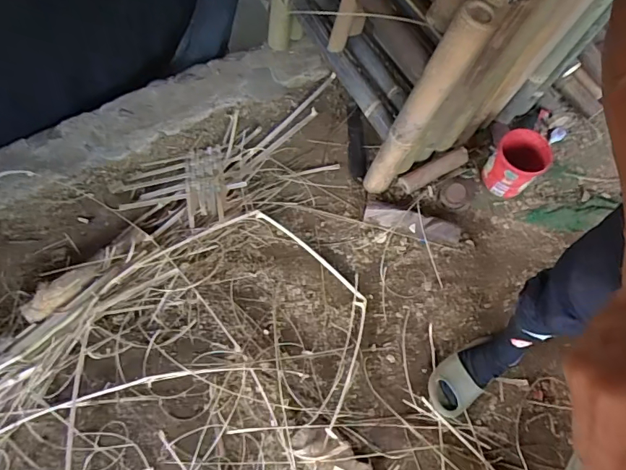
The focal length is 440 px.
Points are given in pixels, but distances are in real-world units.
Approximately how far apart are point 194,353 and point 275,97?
823 mm

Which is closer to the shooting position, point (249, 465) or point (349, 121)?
point (249, 465)

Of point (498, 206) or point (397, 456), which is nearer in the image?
point (397, 456)

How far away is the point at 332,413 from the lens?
1087 millimetres

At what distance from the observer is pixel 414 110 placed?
1011 millimetres

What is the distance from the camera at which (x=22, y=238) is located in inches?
50.99

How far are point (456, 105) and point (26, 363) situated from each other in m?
1.254

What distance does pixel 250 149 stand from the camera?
135.5 centimetres

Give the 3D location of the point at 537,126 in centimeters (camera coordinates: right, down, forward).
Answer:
(70.7, -34.3, 137.3)

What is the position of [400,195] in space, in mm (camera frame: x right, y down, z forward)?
(261, -118, 1319)

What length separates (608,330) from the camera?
217 mm

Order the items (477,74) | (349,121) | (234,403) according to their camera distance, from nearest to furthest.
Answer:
(477,74), (234,403), (349,121)

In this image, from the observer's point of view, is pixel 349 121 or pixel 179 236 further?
pixel 349 121

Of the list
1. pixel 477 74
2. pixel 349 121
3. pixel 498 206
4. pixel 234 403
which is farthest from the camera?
pixel 349 121

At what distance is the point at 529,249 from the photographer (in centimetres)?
124.6

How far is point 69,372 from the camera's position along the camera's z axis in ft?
3.743

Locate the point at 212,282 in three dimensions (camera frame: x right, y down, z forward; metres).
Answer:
(-0.278, 0.131, 1.235)

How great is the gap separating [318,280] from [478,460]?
23.06 inches

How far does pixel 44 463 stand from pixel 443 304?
1.075 meters

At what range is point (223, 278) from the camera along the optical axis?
1244 mm

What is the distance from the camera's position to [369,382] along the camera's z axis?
3.706 ft

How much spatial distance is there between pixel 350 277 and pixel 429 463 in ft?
1.611

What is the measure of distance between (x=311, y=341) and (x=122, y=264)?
0.546 metres
